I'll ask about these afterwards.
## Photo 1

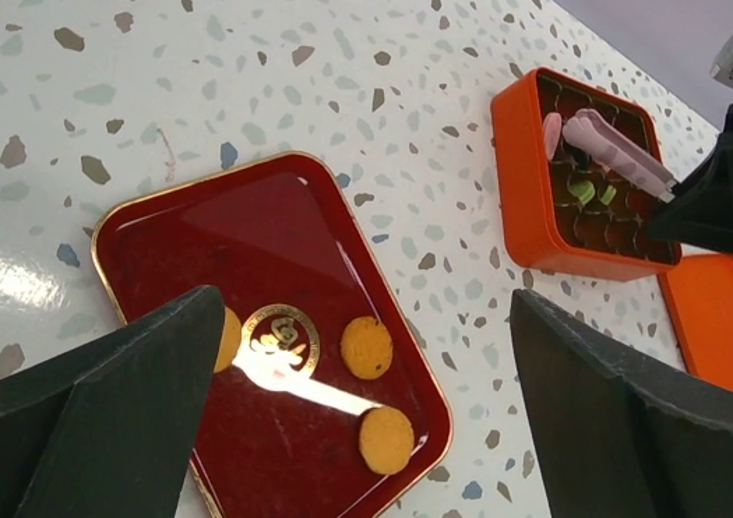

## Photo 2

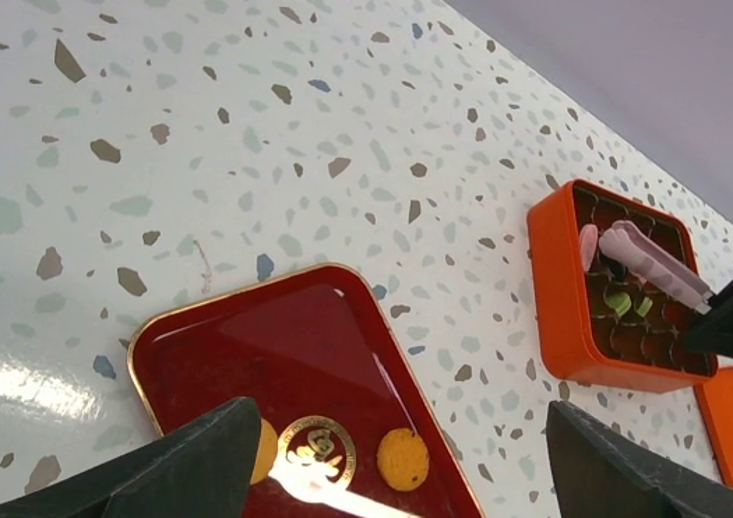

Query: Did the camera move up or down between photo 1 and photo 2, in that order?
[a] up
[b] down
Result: a
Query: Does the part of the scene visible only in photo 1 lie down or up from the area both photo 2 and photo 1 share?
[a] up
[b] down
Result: b
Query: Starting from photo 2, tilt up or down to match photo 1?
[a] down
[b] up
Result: a
